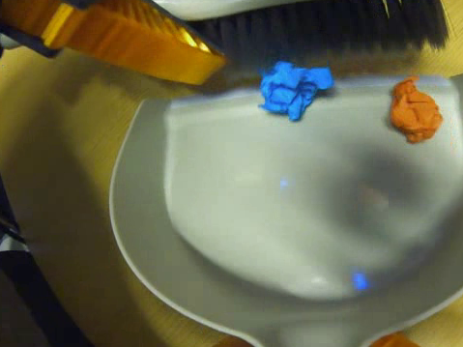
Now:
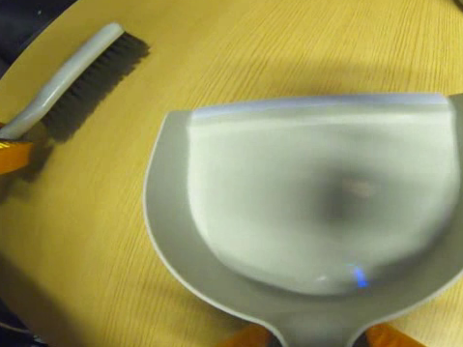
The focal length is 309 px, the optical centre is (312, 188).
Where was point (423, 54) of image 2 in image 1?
hidden
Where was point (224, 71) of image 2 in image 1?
hidden
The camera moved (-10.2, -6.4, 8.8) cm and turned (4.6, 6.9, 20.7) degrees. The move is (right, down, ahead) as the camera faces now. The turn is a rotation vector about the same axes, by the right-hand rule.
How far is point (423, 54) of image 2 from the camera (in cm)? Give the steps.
Match in image 1: hidden, so can't triangulate
Depth ≈ 21.4 cm
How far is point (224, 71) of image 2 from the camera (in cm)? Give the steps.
Match in image 1: hidden, so can't triangulate
Depth ≈ 21.9 cm
